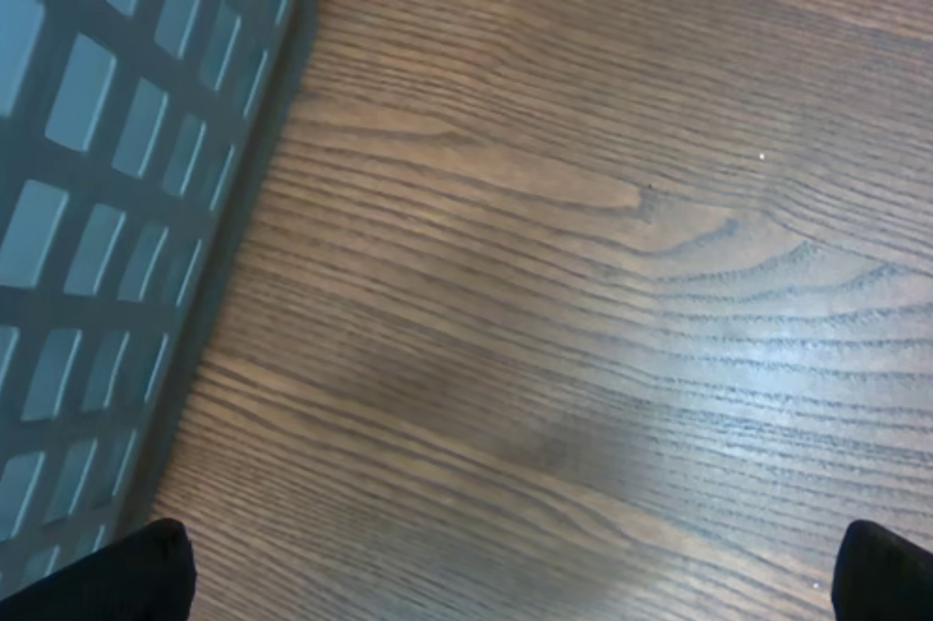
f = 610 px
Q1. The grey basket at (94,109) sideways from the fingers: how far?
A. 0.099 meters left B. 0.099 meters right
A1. A

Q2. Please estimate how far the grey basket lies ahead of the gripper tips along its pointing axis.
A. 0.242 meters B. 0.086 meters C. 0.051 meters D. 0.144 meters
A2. B

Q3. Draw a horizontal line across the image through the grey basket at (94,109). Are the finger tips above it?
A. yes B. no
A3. B

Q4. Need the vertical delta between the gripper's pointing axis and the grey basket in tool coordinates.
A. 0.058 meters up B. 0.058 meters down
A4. A

